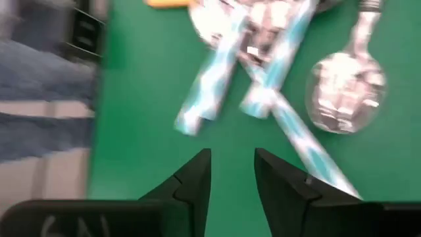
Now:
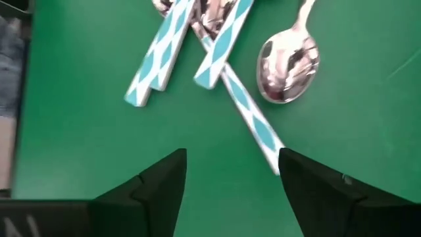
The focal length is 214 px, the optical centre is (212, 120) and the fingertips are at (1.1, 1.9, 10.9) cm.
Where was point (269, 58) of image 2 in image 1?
[320, 83]
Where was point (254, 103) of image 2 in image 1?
[309, 131]
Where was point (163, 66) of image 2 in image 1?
[213, 96]
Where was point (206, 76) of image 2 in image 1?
[253, 105]
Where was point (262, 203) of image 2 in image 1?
out of view
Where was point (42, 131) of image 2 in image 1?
[109, 156]
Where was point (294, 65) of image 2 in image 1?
[352, 90]
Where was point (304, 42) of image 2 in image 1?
[365, 66]
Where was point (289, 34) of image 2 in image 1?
[343, 56]
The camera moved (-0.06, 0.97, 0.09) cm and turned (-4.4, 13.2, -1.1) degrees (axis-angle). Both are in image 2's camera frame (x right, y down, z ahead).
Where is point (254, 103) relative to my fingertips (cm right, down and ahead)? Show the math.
Match in image 1: (309, 131)
Lens distortion: small
With the camera's turn undone = (309, 131) rotated by (4.4, -13.2, 1.1) degrees = (254, 116)
Shift in y = 116 - 103 = 13 px
Pixels from centre = 116 - 120 = -4 px
Depth = (focal length × move down - pixels from centre × move ahead) / shift = (214 × 0.97 - (-4) × 0.09) / 13 = (207.58 - (-0.36)) / 13 = 207.94 / 13 = 16.0 cm
Right of the camera = (x - centre x) × depth / focal length = (254 - 212) × 16.0 / 214 = 3.1 cm
Down from the camera = (y - centre y) × depth / focal length = (103 - 120) × 16.0 / 214 = -1.3 cm
Offset = (right, down, depth) - fingertips = (3.1, -1.3, 16.0) - (1.1, 1.9, 10.9) = (2.0, -3.2, 5.1) cm
Between the fingers? no
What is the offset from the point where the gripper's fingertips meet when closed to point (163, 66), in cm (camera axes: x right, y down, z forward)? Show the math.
Match in image 1: (213, 96)
Lens distortion: small
With the camera's turn undone = (213, 96) rotated by (4.4, -13.2, 1.1) degrees = (163, 78)
Shift in y = 78 - 66 = 12 px
Pixels from centre = 78 - 120 = -42 px
Depth = (focal length × move down - pixels from centre × move ahead) / shift = (214 × 0.97 - (-42) × 0.09) / 12 = (207.58 - (-3.78)) / 12 = 211.36 / 12 = 17.6 cm
Right of the camera = (x - centre x) × depth / focal length = (163 - 212) × 17.6 / 214 = -4.0 cm
Down from the camera = (y - centre y) × depth / focal length = (66 - 120) × 17.6 / 214 = -4.4 cm
Offset = (right, down, depth) - fingertips = (-4.0, -4.4, 17.6) - (1.1, 1.9, 10.9) = (-5.1, -6.3, 6.7) cm
Between the fingers? no
